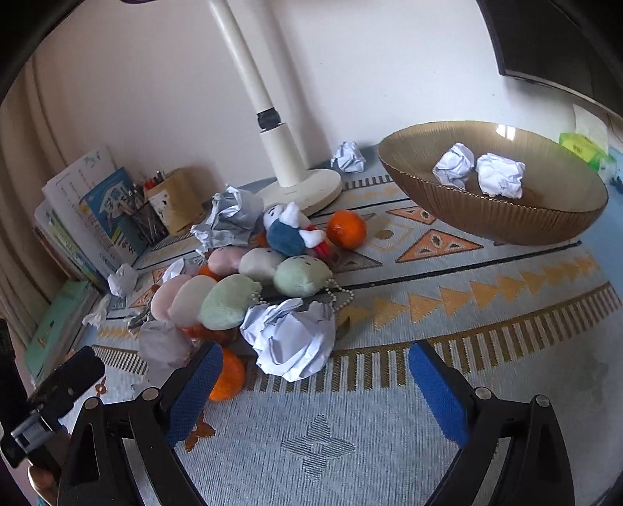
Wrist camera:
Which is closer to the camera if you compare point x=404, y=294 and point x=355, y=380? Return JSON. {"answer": "point x=355, y=380"}
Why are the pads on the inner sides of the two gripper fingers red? The pads on the gripper fingers are blue, not red.
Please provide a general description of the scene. A gripper with two black fingers reaches over a table covered with a patterned cloth, where oranges, crumpled paper, a small plush toy and rounded pastel objects are heaped together. A wide, brownish-gold vessel holding crumpled paper stands to the right, and books and writing supplies are on the left. A white stand rises at the back against a pale wall.
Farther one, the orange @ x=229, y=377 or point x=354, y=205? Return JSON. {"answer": "point x=354, y=205"}
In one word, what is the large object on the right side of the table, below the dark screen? Bowl
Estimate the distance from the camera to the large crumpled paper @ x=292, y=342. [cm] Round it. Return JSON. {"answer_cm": 13}
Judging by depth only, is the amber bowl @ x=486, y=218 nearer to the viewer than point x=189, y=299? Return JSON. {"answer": true}
